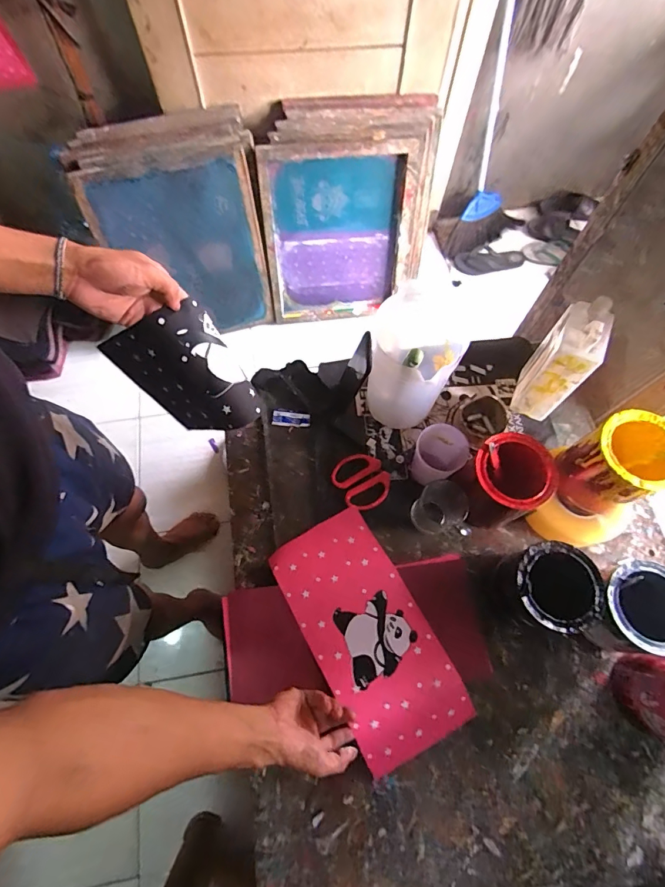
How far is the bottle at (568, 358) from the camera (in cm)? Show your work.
Opposite edges: (610, 299), (520, 415)
Real size ≈ 23.1 cm
Size in pixels = √((610 − 520)² + (415 − 299)²) = 147 px
Focal length ≈ 430 px
Distance from the camera = focal length × real size ÷ size in pixels = 430 × 23.1 ÷ 147 = 67.6 cm
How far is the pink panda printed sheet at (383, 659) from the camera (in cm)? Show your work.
Opposite edges: (316, 525), (427, 749)
Real size ≈ 36.0 cm
Size in pixels = √((427 − 316)² + (749 − 525)²) = 250 px
Distance from the camera = focal length × real size ÷ size in pixels = 430 × 36.0 ÷ 250 = 61.9 cm
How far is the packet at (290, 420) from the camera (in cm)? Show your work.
Opposite edges: (271, 417), (310, 421)
Real size ≈ 7.0 cm
Size in pixels = √((310 − 271)² + (421 − 417)²) = 39 px
Distance from the camera = focal length × real size ÷ size in pixels = 430 × 7.0 ÷ 39 = 77.2 cm
